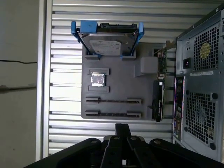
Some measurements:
### Depth estimate for the holder at column 115, row 87, please. Answer in a sentence.
It's 14.6in away.

### Which one is farther, camera-wise: the surface at column 19, row 45 or the surface at column 60, row 32? Tell me briefly.
The surface at column 19, row 45, I'd say.

### distance the surface at column 14, row 37 and the holder at column 115, row 87
Tell me briefly.
51.1in or so.

### Distance of the surface at column 14, row 37 from the lens? Answer in a sentence.
The camera is 48.0in from the surface at column 14, row 37.

### Measure how far the surface at column 114, row 22 and the surface at column 186, row 67 are from each other. Tell me briefly.
Somewhere around 8.6in.

### Need depth of the surface at column 65, row 65 from the camera. Tell me briefly.
About 14.9in.

